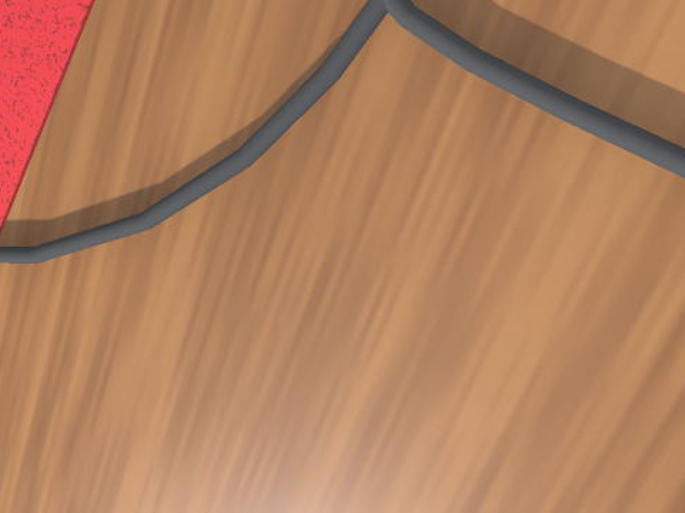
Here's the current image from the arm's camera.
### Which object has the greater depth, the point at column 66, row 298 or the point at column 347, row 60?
point at column 66, row 298

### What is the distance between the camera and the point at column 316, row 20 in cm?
18.7

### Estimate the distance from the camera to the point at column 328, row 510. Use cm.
21.6

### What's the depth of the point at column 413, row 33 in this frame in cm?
17.3

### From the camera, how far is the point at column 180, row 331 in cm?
22.1

